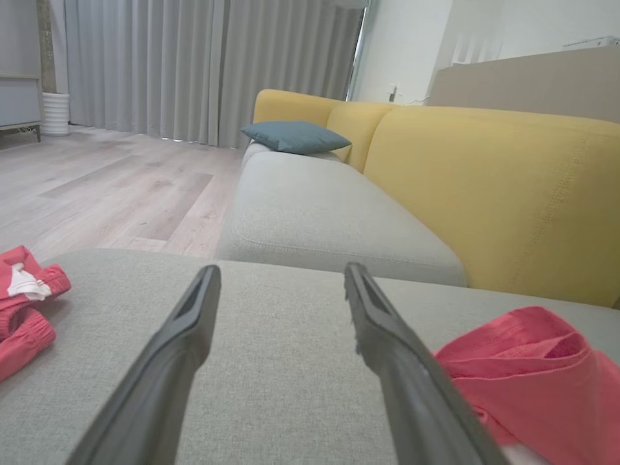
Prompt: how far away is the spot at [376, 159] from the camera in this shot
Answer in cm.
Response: Seen from the camera, the spot at [376, 159] lies at a depth of 153 centimeters.

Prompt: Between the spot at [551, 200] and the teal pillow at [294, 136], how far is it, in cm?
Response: The real-world distance between the teal pillow at [294, 136] and the spot at [551, 200] is approximately 128 centimeters.

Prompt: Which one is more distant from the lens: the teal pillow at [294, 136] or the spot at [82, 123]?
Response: Looking at the teal pillow at [294, 136] and the spot at [82, 123], the one further back is the spot at [82, 123].

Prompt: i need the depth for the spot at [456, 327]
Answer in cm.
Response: From the viewpoint of this photo, the spot at [456, 327] is 40 centimeters away.

